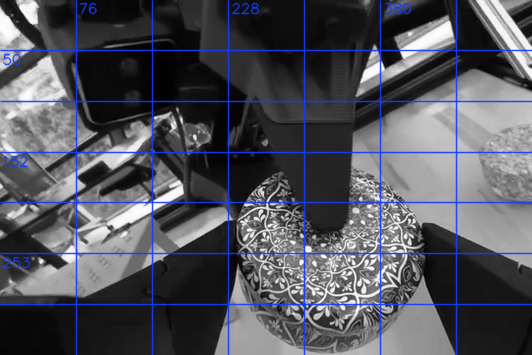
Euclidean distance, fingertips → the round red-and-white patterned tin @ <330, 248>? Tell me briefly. About 1.5 cm from the round red-and-white patterned tin @ <330, 248>.
